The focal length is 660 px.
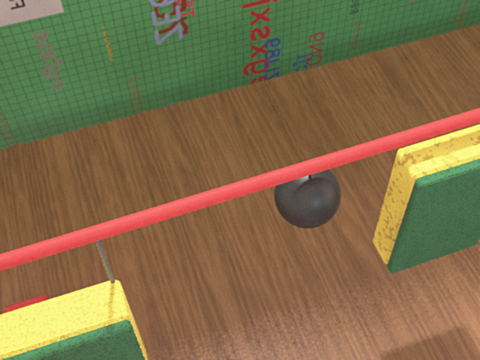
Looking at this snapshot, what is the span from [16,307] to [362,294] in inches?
10.02

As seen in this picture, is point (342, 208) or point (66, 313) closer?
point (66, 313)

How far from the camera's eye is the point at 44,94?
61.3cm

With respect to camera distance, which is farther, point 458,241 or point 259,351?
point 259,351

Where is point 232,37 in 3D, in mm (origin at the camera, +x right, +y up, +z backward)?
(-8, 138, -635)

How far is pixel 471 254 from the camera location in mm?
509

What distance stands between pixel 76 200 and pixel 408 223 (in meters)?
0.29

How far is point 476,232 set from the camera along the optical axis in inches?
15.91

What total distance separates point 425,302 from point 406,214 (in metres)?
0.15

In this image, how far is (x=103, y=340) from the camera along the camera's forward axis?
0.33 metres

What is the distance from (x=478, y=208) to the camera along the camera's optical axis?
37.7 cm

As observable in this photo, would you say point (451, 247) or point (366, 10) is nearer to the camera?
point (451, 247)

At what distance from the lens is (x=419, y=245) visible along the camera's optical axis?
0.39m

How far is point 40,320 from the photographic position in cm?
33.4

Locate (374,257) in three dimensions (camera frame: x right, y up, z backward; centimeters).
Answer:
(10.5, -6.0, -50.9)

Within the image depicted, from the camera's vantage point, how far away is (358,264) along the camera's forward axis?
0.51 meters

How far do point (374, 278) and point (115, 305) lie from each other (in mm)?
232
